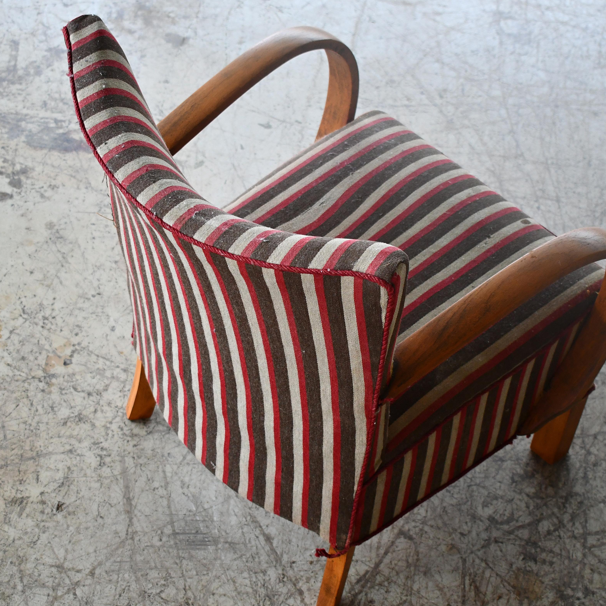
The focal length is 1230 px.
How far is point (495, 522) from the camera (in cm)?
220.4
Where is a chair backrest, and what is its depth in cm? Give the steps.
Location: (241, 316)
Opposite edges: (67, 27), (351, 520)
Size in the image = √((351 - 67)² + (520 - 27)²) = 569 px
Actual size ≈ 73.2 cm
Depth = focal length · actual size / size in the image = 1230 · 73.2 / 569 = 158.2 cm
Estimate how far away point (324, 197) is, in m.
2.016
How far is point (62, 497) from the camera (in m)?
2.178
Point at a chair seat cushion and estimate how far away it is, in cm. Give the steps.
Location: (440, 262)
Opposite edges: (321, 139), (540, 390)
Size in the image = √((540 - 321)² + (390 - 139)²) = 333 px
Actual size ≈ 53.7 cm
Depth = focal length · actual size / size in the image = 1230 · 53.7 / 333 = 198.4 cm
